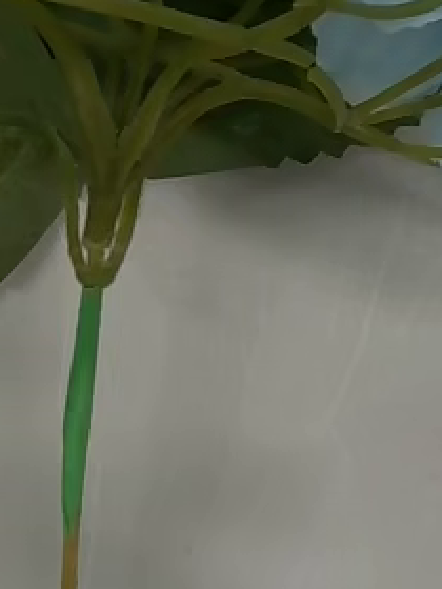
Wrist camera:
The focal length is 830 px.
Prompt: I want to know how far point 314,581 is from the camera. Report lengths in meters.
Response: 0.175 m

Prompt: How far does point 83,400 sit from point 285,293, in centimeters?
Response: 4.3 cm

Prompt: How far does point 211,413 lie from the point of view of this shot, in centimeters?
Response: 16.4 cm

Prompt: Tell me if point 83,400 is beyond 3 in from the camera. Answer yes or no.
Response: yes

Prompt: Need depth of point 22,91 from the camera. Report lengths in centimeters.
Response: 13.9 cm

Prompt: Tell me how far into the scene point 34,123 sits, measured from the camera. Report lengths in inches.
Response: 5.6 in

